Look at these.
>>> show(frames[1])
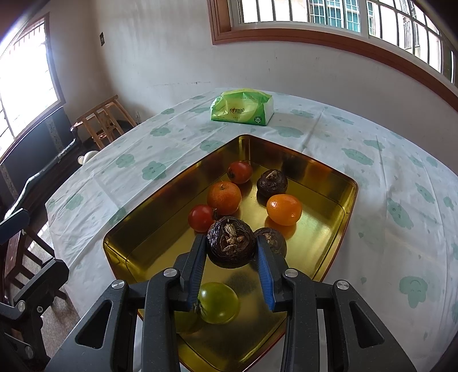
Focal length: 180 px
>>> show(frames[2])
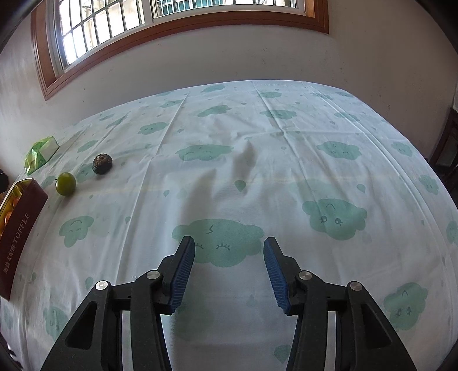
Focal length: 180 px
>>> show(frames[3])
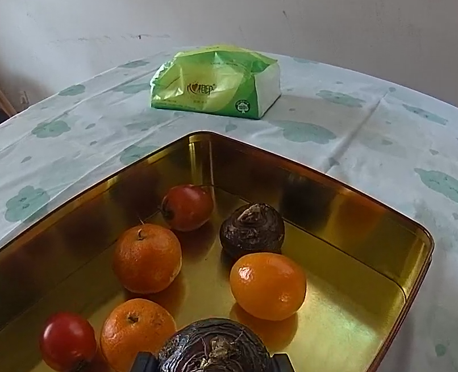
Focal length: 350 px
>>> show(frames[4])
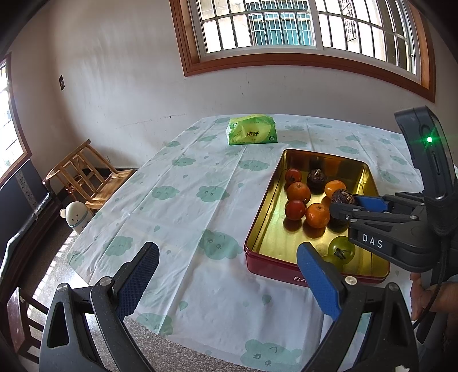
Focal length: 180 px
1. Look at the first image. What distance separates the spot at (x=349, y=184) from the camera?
The distance between the lens and the spot at (x=349, y=184) is 16.9 cm.
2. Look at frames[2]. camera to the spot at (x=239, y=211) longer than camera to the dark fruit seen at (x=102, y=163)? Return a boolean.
False
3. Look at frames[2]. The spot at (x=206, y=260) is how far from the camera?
Relative to the camera, the spot at (x=206, y=260) sits at a depth of 12.7 cm.
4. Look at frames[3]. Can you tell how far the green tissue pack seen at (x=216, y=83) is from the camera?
The scene depth at the green tissue pack seen at (x=216, y=83) is 37.7 cm.
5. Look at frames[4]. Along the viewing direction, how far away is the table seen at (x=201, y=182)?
From the look of it, the table seen at (x=201, y=182) is 36.6 cm from the camera.
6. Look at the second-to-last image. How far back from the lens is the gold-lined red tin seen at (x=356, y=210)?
The gold-lined red tin seen at (x=356, y=210) sits 19.4 cm from the camera.
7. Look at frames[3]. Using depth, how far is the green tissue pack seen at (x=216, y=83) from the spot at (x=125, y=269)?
Going straight from the green tissue pack seen at (x=216, y=83) to the spot at (x=125, y=269) covers 25.8 cm.
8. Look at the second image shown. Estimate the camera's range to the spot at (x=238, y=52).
The spot at (x=238, y=52) is at a depth of 58.1 cm.
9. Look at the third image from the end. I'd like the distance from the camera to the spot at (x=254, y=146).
The spot at (x=254, y=146) is at a depth of 22.5 cm.
